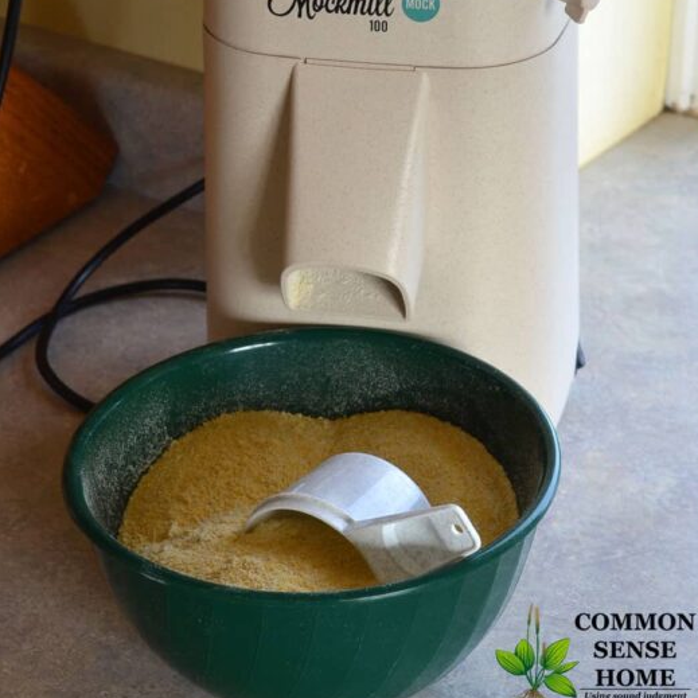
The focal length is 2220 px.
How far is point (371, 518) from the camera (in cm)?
88.1
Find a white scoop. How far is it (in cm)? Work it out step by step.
Pixel: (378, 515)
Edge pixels: (292, 486), (475, 550)
Apparent span = sqrt((475 - 292)**2 + (550 - 486)**2) = 194 px
Real span ~ 7.7 cm
Depth = focal length * real span / apparent span = 2220 * 7.7 / 194 = 88.1 cm
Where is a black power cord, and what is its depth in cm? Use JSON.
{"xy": [70, 301], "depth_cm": 118.2}
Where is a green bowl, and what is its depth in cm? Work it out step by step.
Pixel: (331, 623)
Edge pixels: (81, 526), (545, 510)
Apparent span = sqrt((545 - 81)**2 + (526 - 510)**2) = 464 px
Real span ~ 18.0 cm
Depth = focal length * real span / apparent span = 2220 * 18.0 / 464 = 86.1 cm
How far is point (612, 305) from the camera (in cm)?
118.3
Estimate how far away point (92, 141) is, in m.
1.29
